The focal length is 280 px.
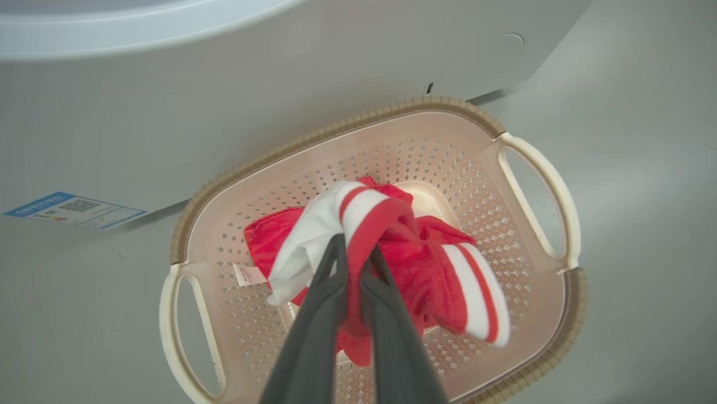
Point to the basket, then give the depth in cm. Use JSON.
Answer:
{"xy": [336, 130], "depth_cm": 23.5}

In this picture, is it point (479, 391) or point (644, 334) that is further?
point (644, 334)

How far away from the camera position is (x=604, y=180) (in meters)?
0.364

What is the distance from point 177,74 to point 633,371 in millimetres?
534

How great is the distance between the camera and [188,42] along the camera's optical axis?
16.2cm

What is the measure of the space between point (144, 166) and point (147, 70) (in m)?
0.113

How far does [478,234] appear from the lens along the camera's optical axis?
0.795ft

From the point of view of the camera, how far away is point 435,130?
0.773 ft

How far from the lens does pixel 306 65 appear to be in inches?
8.62

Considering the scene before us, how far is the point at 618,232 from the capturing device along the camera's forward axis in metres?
0.343

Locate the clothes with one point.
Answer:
[415, 270]

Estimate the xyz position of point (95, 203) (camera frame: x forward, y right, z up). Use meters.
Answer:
(0.261, -0.257, -0.001)

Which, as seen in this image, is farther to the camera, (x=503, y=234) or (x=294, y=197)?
(x=294, y=197)

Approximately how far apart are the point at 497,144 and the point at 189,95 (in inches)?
8.78

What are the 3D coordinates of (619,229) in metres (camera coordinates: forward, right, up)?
(0.344, 0.337, -0.036)

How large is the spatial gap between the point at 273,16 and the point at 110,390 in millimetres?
433

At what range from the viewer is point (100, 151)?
20.7cm

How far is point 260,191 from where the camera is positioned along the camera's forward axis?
0.858ft
